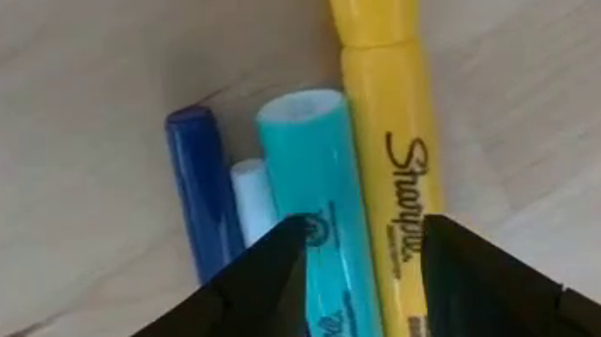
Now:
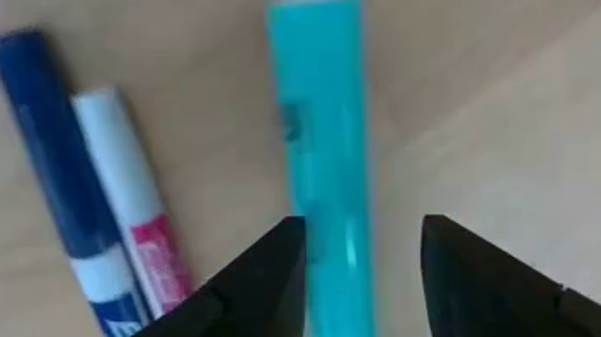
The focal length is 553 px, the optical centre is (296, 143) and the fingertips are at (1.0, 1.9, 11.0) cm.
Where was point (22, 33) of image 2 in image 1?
[199, 112]
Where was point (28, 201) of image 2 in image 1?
[173, 254]
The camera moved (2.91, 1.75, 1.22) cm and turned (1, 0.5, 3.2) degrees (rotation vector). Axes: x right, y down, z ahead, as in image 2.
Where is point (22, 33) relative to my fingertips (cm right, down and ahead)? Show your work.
In image 1: (199, 112)
Lens distortion: small
With the camera's turn undone = (199, 112) rotated by (-1, -0.5, -3.2) degrees = (193, 127)
Shift in x = 193 - 22 = 171 px
Pixels from centre = 193 - 296 = -103 px
Depth = (focal length · move right - pixels from centre · move ahead) / shift = (553 · 2.91 - (-103) · 1.22) / 171 = (1609.23 - (-125.66)) / 171 = 1734.89 / 171 = 10.1 cm
Right of the camera = (x - centre x) · depth / focal length = (22 - 296) · 10.1 / 553 = -5.0 cm
Down from the camera = (y - centre y) · depth / focal length = (33 - 143) · 10.1 / 553 = -2.0 cm
Offset = (right, down, depth) - fingertips = (-5.0, -2.0, 10.1) - (1.0, 1.9, 11.0) = (-6.0, -3.9, -0.9) cm
Is that point where the fingertips would close? no
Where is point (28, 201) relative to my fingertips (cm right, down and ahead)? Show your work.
In image 1: (173, 254)
Lens distortion: small
With the camera's turn undone = (173, 254) rotated by (-1, -0.5, -3.2) degrees = (174, 271)
Shift in x = 174 - 28 = 146 px
Pixels from centre = 174 - 296 = -122 px
Depth = (focal length · move right - pixels from centre · move ahead) / shift = (553 · 2.91 - (-122) · 1.22) / 146 = (1609.23 - (-148.84)) / 146 = 1758.07 / 146 = 12.0 cm
Right of the camera = (x - centre x) · depth / focal length = (28 - 296) · 12.0 / 553 = -5.8 cm
Down from the camera = (y - centre y) · depth / focal length = (201 - 143) · 12.0 / 553 = 1.3 cm
Offset = (right, down, depth) - fingertips = (-5.8, 1.3, 12.0) - (1.0, 1.9, 11.0) = (-6.8, -0.6, 1.0) cm
Is that point where the fingertips would close? no
